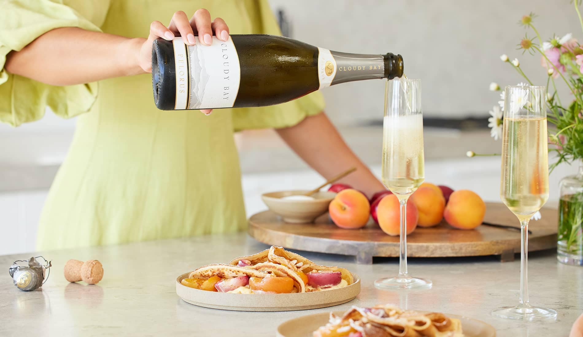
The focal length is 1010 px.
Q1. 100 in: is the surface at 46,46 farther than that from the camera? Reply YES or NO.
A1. NO.

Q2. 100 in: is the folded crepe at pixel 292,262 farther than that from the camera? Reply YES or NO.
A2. NO.

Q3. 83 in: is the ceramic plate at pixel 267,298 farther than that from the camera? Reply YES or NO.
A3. NO.

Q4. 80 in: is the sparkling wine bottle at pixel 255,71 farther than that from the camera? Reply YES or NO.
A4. NO.

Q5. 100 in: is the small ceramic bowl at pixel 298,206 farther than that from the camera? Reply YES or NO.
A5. NO.

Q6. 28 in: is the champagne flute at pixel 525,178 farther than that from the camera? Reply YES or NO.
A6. YES.

